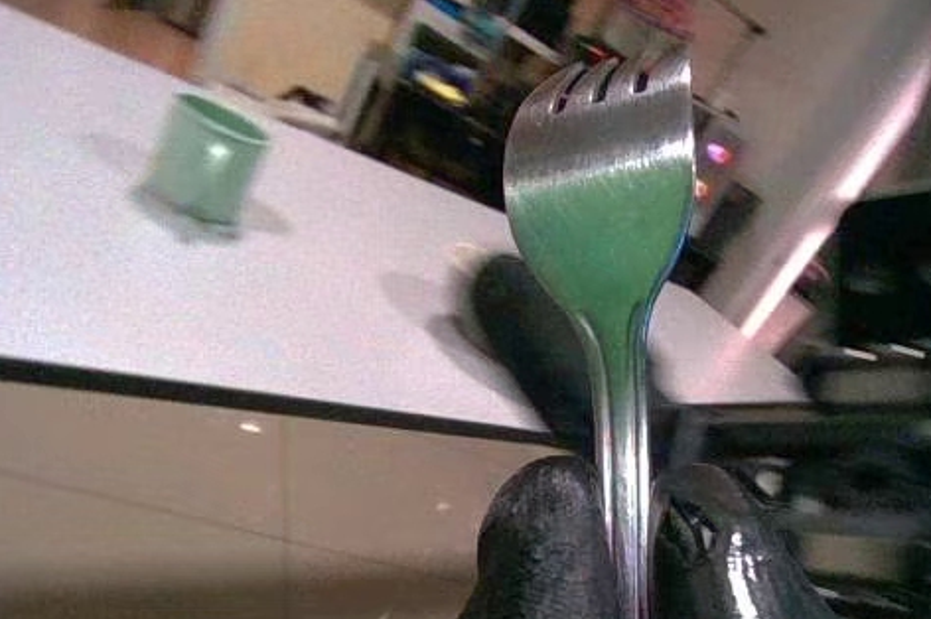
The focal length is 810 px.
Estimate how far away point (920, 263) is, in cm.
17.2
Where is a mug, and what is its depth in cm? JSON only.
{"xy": [210, 146], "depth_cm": 56.7}
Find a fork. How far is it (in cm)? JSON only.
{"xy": [600, 144], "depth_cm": 11.2}
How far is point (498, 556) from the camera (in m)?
0.077
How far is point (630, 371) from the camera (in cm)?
10.5
